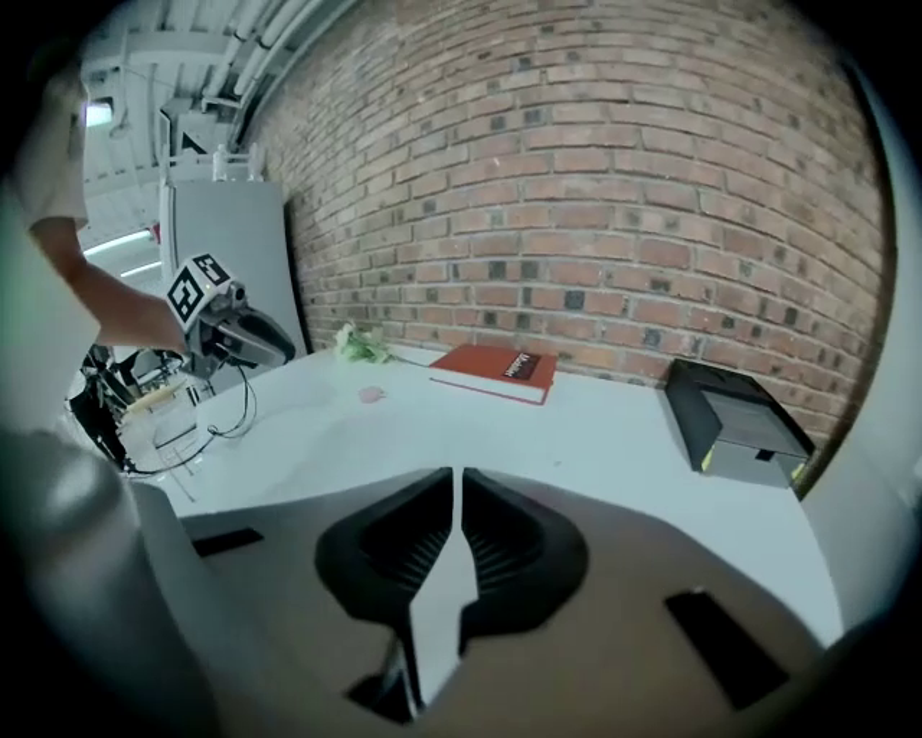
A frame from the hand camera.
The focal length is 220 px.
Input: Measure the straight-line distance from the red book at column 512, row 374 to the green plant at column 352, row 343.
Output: 44.4 cm
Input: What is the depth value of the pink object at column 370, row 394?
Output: 43.3 cm
